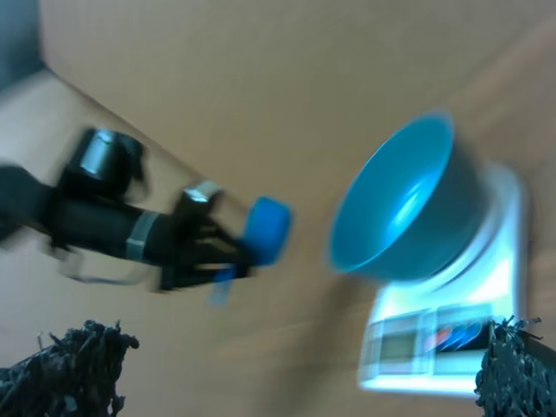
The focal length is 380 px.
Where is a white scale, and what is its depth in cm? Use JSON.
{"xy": [424, 343], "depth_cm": 30.4}
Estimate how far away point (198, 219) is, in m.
0.411
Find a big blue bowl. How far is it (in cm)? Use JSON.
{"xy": [424, 236], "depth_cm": 28.6}
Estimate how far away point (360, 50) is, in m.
0.620
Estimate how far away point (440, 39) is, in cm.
56.2
